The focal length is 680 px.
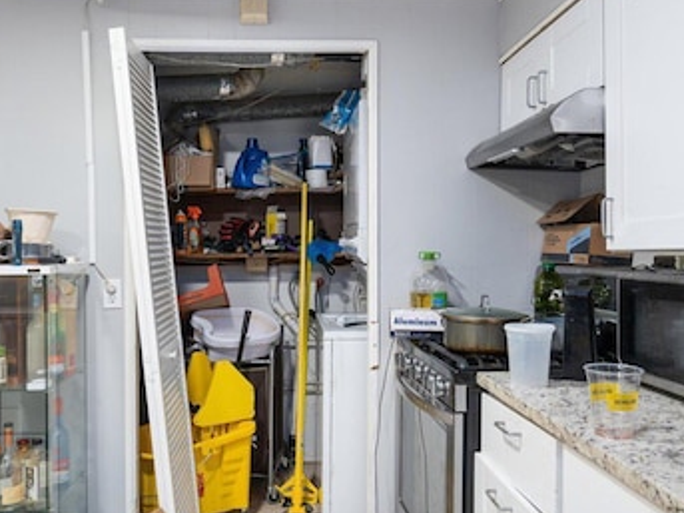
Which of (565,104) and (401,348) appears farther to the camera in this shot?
(401,348)

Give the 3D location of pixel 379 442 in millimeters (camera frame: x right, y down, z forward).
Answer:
(159, 796, 2858)

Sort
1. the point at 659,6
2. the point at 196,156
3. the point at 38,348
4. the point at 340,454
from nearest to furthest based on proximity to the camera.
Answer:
the point at 659,6, the point at 38,348, the point at 340,454, the point at 196,156

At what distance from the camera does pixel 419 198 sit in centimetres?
294

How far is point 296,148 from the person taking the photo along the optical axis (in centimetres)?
417

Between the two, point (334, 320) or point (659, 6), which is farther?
point (334, 320)

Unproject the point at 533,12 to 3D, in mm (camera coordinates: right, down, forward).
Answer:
(698, -888, 2615)

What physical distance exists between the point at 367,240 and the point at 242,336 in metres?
1.00

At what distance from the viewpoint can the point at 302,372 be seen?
10.7 feet

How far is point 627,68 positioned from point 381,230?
4.00 ft

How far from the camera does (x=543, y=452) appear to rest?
59.1 inches

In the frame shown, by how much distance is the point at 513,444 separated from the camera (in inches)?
65.8

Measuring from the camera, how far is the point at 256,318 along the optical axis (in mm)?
3740

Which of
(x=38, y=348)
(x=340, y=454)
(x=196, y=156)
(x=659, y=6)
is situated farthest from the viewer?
(x=196, y=156)

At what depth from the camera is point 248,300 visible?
4062 millimetres

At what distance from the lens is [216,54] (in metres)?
2.94

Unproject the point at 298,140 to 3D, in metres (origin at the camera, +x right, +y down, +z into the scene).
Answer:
(-0.27, -0.70, 4.17)

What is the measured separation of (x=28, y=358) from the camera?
2356 millimetres

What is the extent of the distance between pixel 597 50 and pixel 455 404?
112cm

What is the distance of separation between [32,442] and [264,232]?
1954mm

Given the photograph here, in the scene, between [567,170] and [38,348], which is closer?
[38,348]

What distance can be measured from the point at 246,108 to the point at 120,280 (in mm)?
1474

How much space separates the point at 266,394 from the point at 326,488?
2.59 feet
